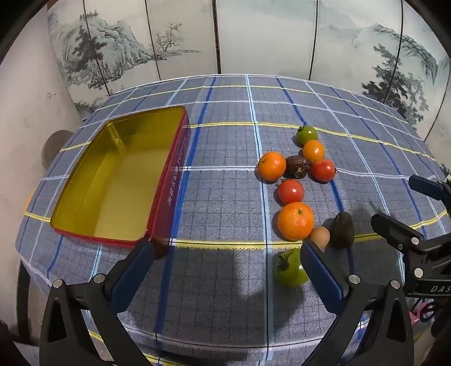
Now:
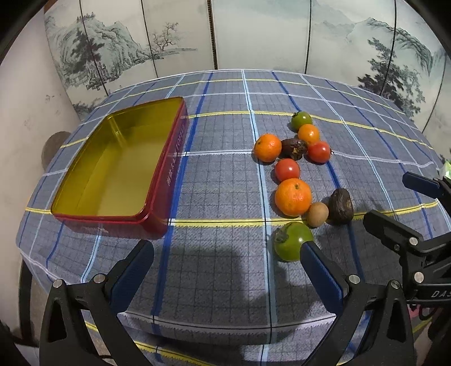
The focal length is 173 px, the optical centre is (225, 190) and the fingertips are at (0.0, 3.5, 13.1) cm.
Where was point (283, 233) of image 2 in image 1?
[284, 261]
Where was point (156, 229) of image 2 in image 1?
[157, 251]
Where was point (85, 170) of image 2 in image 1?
[85, 177]
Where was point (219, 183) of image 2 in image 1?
[221, 202]
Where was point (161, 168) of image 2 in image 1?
[163, 186]
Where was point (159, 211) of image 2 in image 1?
[160, 231]
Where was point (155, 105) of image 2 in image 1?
[156, 114]
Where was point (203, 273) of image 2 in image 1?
[203, 294]
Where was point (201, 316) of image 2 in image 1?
[202, 335]
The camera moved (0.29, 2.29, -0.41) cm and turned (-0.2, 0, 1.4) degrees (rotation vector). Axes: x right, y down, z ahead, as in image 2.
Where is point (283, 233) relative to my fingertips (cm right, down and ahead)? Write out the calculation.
In image 1: (284, 261)
Lens distortion: too large to triangulate
Depth ~ 14.0 cm
Right of the camera ~ 5.0 cm
Down from the camera ~ 3.7 cm
From the fingertips = (right, down, depth) - fingertips = (5.0, 3.7, 14.0) - (0.0, 3.5, 13.1) = (5.0, 0.2, 0.9) cm
Between the fingers? maybe
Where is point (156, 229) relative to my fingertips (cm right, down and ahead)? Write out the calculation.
In image 1: (157, 251)
Lens distortion: too large to triangulate
Depth ~ 15.9 cm
Right of the camera ~ -6.9 cm
Down from the camera ~ 3.9 cm
From the fingertips = (right, down, depth) - fingertips = (-6.9, 3.9, 15.9) - (0.0, 3.5, 13.1) = (-6.9, 0.4, 2.8) cm
Between the fingers? no
